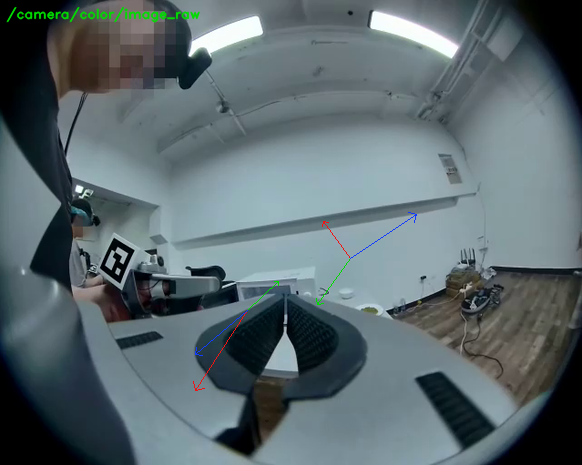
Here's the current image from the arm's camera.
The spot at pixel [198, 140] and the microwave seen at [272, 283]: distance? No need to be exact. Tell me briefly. ~2.7 meters
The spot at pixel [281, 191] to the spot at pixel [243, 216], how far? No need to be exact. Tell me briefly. 0.6 meters
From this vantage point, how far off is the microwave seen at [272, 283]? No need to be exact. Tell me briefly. 0.7 meters from the camera.
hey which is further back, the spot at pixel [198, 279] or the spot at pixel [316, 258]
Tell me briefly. The farther one is the spot at pixel [316, 258].
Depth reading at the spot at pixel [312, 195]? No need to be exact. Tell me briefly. I'd say 1.7 meters.
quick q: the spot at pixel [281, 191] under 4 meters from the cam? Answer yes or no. yes
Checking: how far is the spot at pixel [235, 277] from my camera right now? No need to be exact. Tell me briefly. 1.9 meters, roughly.
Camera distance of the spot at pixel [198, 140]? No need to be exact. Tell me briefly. Somewhere near 1.8 meters.
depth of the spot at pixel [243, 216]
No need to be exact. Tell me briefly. 1.8 meters.
